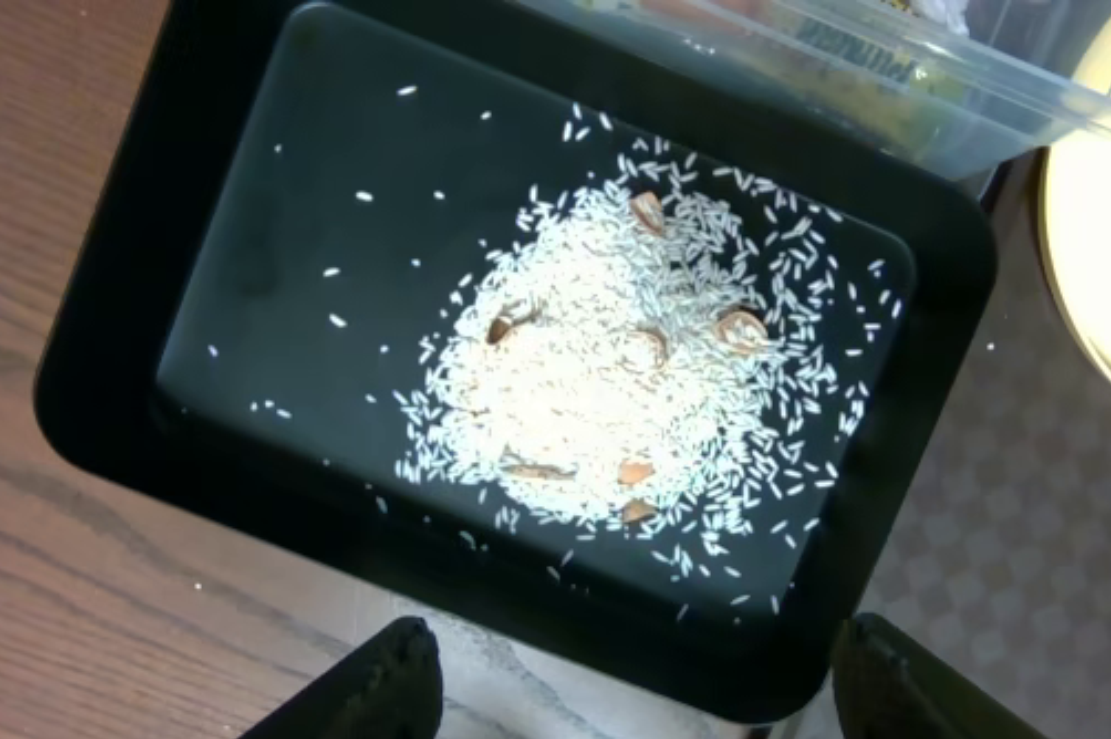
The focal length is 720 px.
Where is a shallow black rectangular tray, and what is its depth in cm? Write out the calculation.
Position in the image: (136, 419)
Endpoints: (113, 166), (909, 475)
Span in pixels = sqrt((909 - 113)**2 + (475 - 166)**2) = 854 px
True span ~ 27.6 cm
Depth = focal length * true span / span in pixels = 720 * 27.6 / 854 = 23.3 cm
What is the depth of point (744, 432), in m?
0.265
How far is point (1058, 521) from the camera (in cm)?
26.9
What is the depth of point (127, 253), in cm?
23.5
